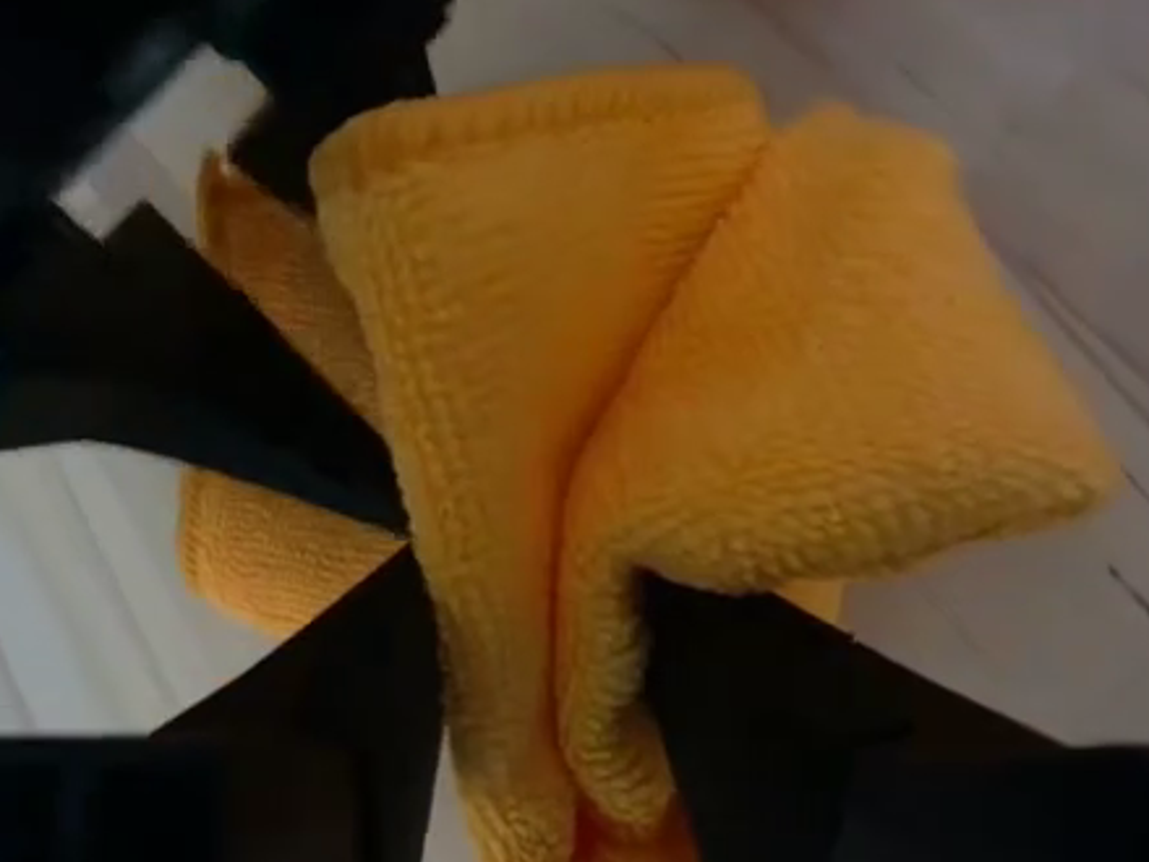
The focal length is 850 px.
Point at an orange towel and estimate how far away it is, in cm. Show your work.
Location: (688, 377)
Opposite edges: (411, 544), (1001, 277)
Size in pixels = sqrt((1001 - 411)^2 + (544 - 277)^2) = 648 px
Physical size ≈ 6.9 cm
Depth = focal length * physical size / size in pixels = 850 * 6.9 / 648 = 9.1 cm
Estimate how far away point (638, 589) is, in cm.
9.2
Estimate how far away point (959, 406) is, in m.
0.078
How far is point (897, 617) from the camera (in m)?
0.133
